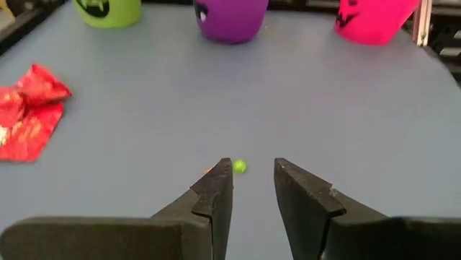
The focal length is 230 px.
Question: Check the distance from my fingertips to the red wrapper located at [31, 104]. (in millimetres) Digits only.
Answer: 305

